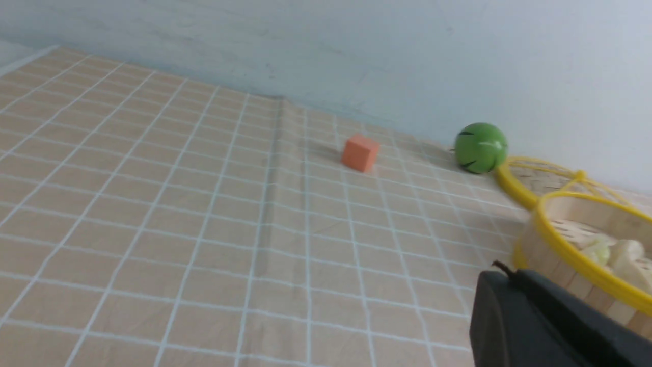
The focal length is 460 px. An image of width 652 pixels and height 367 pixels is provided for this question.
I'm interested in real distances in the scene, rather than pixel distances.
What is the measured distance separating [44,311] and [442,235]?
0.405 metres

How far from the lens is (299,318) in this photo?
14.19 inches

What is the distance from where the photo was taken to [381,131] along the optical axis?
2.629 feet

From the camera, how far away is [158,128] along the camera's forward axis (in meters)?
0.581

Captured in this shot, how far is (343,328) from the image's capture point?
0.365m

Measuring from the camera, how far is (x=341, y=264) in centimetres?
44.0

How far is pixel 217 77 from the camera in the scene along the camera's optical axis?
72.3 centimetres

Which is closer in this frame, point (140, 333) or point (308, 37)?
point (140, 333)

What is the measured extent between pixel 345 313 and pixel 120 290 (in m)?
0.174

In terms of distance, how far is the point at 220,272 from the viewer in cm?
38.3

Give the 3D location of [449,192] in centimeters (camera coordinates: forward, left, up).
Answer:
(66.6, -17.4, -0.5)

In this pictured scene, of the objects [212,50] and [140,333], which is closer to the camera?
[140,333]

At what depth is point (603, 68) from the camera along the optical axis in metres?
0.759

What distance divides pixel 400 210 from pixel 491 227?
0.129 metres

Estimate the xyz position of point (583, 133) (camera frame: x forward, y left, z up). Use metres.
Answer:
(0.813, -0.447, 0.098)

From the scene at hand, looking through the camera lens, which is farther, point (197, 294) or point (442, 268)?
point (442, 268)

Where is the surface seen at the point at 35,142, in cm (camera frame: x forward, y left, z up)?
(48.0, 30.5, 4.9)

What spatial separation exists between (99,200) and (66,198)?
1.03 inches

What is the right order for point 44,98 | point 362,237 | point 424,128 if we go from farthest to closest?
point 424,128 → point 44,98 → point 362,237

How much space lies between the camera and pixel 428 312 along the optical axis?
414mm

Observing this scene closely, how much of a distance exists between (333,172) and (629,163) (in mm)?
591

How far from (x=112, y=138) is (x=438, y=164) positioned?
1.580ft

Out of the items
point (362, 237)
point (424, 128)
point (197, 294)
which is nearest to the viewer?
point (197, 294)
